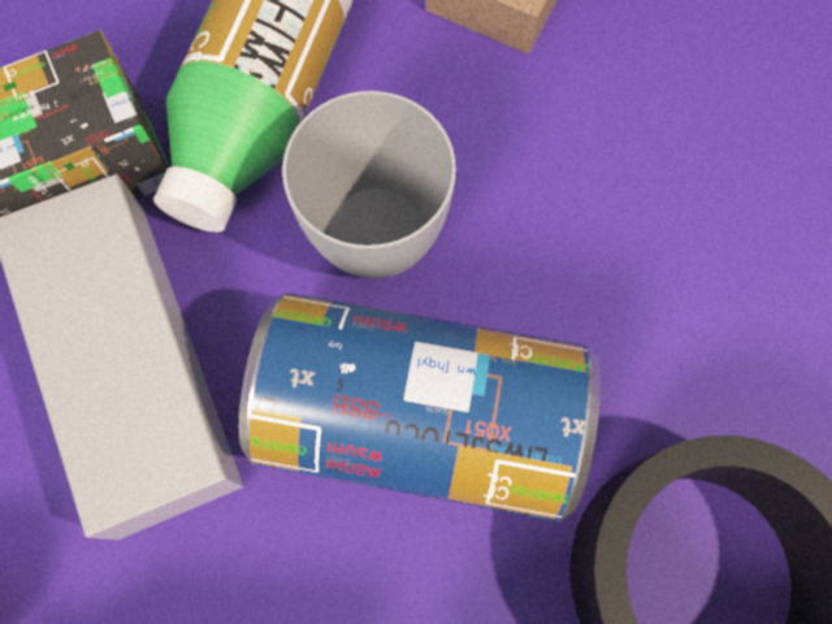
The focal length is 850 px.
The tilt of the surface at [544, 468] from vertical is 55 degrees.
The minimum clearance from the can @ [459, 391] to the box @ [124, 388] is 9 millimetres.
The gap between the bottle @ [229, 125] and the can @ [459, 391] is 44 millimetres.
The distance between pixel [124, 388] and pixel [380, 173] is 139 millimetres.
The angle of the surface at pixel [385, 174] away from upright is 17 degrees.
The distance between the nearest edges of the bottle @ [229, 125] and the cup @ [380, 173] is 17 millimetres.
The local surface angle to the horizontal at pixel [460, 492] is 68 degrees.
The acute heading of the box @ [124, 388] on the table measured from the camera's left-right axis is 67 degrees.
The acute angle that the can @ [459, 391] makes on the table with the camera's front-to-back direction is 81 degrees.
